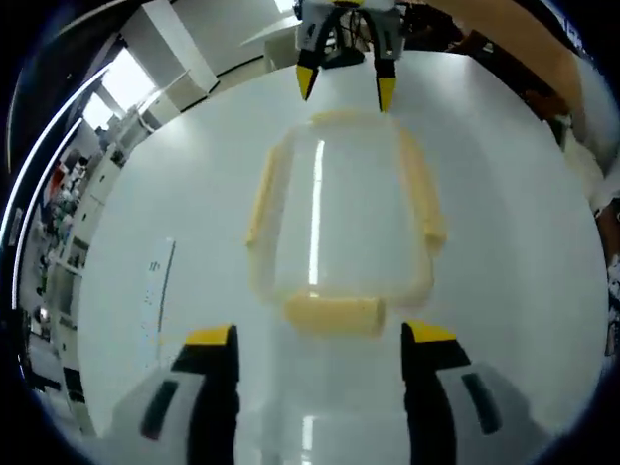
The 3D distance between the surface at (197, 112) and the surface at (359, 236) comes to 54.3 cm.
Going straight from the surface at (345, 77) to the surface at (304, 306) covers 35.7 cm.
From where the picture was taken, the surface at (304, 306) is about 14.9 cm away.
From the viewpoint of this photo, the surface at (197, 112) is 43.3 cm away.
The surface at (359, 236) and the surface at (423, 317) differ in depth, and the closer of them is the surface at (423, 317).
The estimated depth of the surface at (345, 77) from the camera is 28.6 cm.
Looking through the camera, the surface at (382, 358) is about 11.7 cm away.
